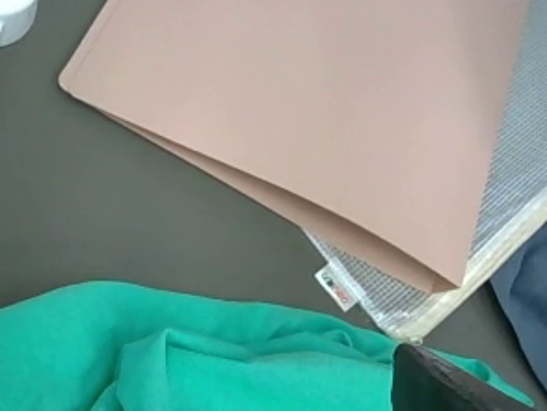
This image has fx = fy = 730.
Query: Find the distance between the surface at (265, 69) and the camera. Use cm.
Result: Roughly 41.9 centimeters from the viewpoint.
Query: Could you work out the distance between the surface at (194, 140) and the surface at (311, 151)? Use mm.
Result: My estimate is 65 millimeters.
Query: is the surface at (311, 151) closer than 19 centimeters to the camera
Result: No.
